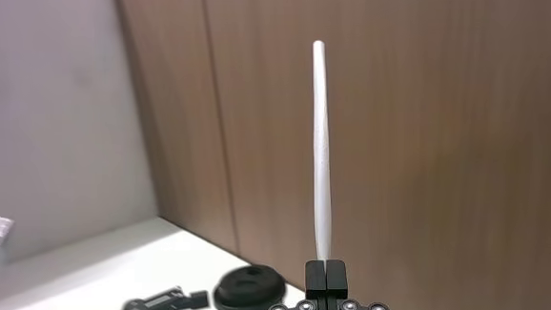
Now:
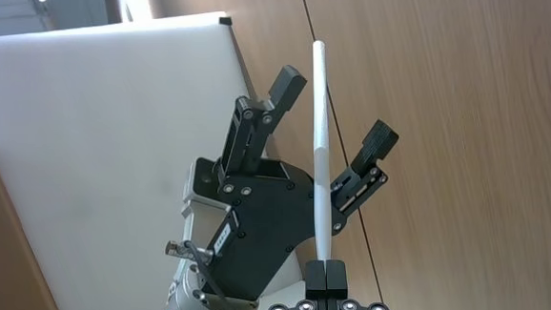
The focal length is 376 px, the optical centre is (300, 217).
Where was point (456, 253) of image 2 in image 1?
[305, 196]
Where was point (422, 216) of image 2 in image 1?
[282, 160]
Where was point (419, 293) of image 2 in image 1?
[270, 230]
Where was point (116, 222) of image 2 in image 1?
out of view
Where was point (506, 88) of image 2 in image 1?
[364, 56]
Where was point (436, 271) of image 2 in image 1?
[286, 211]
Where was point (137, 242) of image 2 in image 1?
out of view
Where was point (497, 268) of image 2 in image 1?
[334, 211]
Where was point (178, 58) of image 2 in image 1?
out of view
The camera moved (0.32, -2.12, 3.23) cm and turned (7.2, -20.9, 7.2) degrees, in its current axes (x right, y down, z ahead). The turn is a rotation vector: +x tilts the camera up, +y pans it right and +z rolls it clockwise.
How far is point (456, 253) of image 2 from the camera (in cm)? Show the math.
In image 1: (305, 196)
Lens distortion: small
With the camera's turn undone = (305, 196) rotated by (-7.2, 20.9, -7.2) degrees = (449, 234)
Shift in y = 234 − 253 = -19 px
Pixels from centre = 234 − 217 = 17 px
Depth = (focal length × move down − pixels from centre × move ahead) ÷ shift = (376 × (-2.12) − 17 × 3.23) ÷ (-19) = (-797.12 − 54.91) ÷ (-19) = -852.03 ÷ (-19) = 44.8 cm
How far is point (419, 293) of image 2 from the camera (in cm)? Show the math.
In image 1: (270, 230)
Lens distortion: small
With the camera's turn undone = (270, 230) rotated by (-7.2, 20.9, -7.2) degrees = (416, 275)
Shift in y = 275 − 293 = -18 px
Pixels from centre = 275 − 217 = 58 px
Depth = (focal length × move down − pixels from centre × move ahead) ÷ shift = (376 × (-2.12) − 58 × 3.23) ÷ (-18) = (-797.12 − 187.34) ÷ (-18) = -984.46 ÷ (-18) = 54.7 cm
